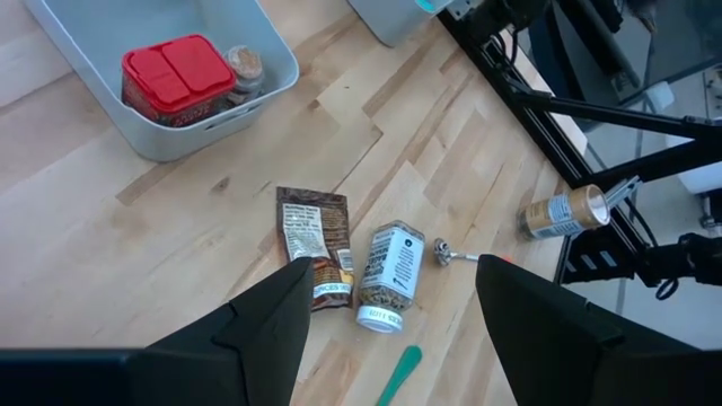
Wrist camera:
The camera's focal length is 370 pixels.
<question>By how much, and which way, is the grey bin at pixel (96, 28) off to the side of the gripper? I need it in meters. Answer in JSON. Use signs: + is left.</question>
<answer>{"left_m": 0.240}</answer>
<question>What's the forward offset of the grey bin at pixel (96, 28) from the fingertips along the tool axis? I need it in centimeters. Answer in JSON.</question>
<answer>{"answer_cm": 24.4}</answer>
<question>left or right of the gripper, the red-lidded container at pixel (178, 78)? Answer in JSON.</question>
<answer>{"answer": "left"}</answer>
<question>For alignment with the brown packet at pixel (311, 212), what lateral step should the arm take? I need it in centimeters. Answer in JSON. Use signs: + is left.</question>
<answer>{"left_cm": 6.4}</answer>
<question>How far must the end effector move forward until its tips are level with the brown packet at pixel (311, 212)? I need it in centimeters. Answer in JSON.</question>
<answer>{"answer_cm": 24.9}</answer>
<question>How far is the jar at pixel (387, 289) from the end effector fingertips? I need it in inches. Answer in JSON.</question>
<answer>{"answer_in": 9.7}</answer>
